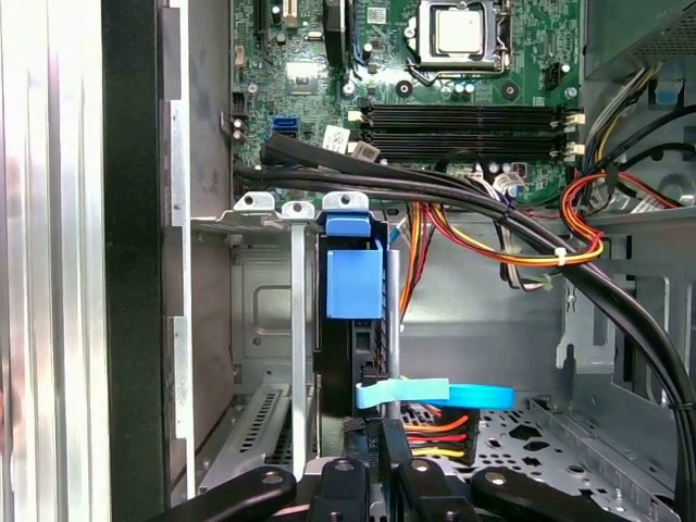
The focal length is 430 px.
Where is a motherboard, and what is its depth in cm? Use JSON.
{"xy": [399, 82], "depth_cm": 29.8}
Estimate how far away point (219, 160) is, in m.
0.266
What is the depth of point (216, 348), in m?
0.269
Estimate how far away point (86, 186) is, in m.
0.315
